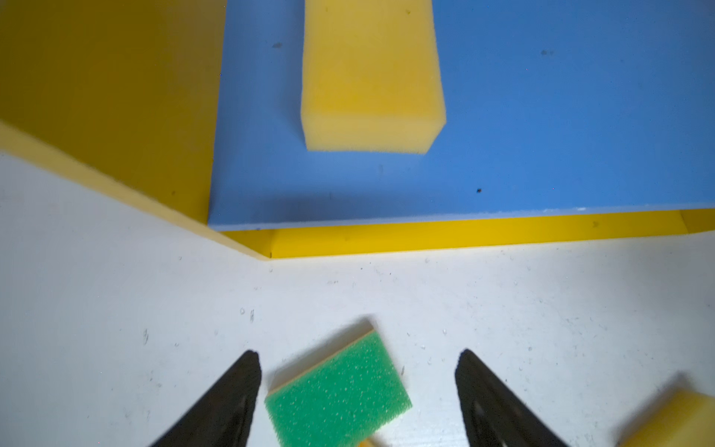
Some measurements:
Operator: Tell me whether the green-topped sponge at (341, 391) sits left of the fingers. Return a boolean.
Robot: true
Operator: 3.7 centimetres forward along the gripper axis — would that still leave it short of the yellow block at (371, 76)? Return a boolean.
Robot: true
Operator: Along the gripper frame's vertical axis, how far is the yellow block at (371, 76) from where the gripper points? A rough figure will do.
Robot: Shift 4 inches up.
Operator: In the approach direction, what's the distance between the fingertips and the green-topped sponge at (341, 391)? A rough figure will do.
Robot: Looks like 3 inches.
